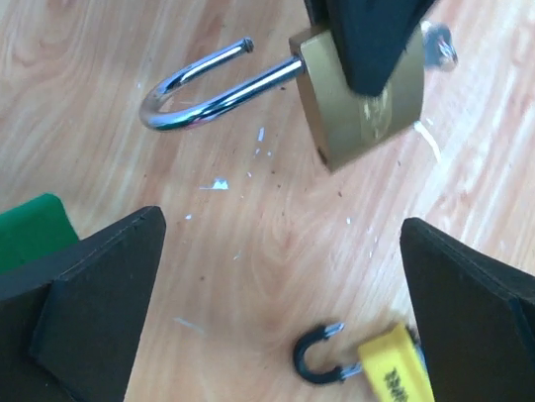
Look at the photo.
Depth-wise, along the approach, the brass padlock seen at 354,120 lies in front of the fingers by 4 centimeters.
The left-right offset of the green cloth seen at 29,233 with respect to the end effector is 8 centimeters to the left.
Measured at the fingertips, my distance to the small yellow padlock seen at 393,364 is 16 centimeters.
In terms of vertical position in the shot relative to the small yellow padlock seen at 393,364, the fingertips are further up.
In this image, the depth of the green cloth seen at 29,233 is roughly 13 centimeters.
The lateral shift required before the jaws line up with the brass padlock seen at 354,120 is 3 centimeters to the right.
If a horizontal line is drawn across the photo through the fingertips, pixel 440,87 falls above it.
